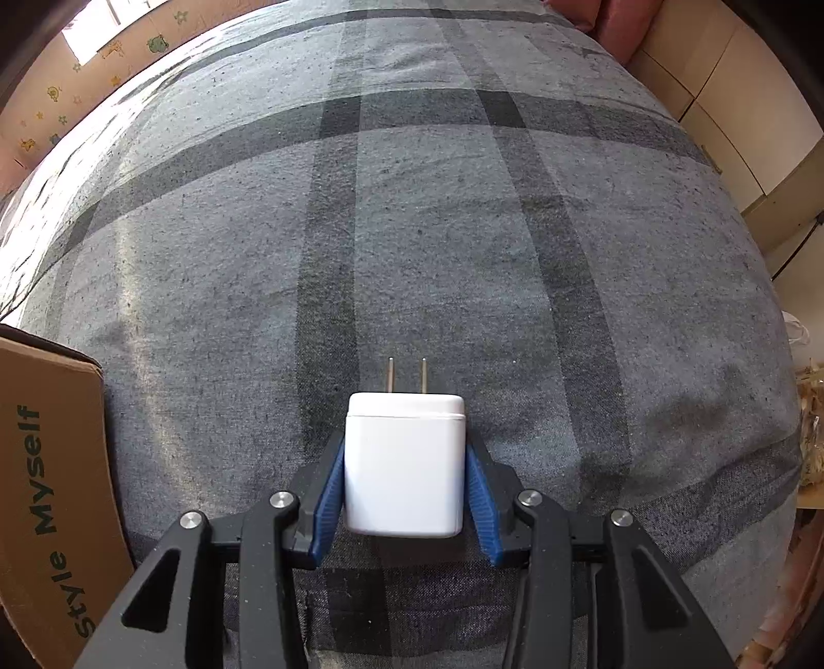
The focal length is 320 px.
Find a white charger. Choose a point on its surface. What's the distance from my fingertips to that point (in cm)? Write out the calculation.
Where the fingertips would meet: pixel (409, 443), depth ≈ 12.9 cm
White charger: pixel (405, 449), depth ≈ 9.9 cm
Ahead = object depth - fingertip depth = 9.9 - 12.9 = -3.0 cm
Right of the fingertips ≈ -0.2 cm
Down from the fingertips ≈ -0.7 cm
Total distance = √(ahead² + right² + down²) = √((-3.0)² + (-0.2)² + (-0.7)²) = 3.1 cm
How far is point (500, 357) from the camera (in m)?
0.130
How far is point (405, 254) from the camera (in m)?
0.145
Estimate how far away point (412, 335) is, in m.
0.136
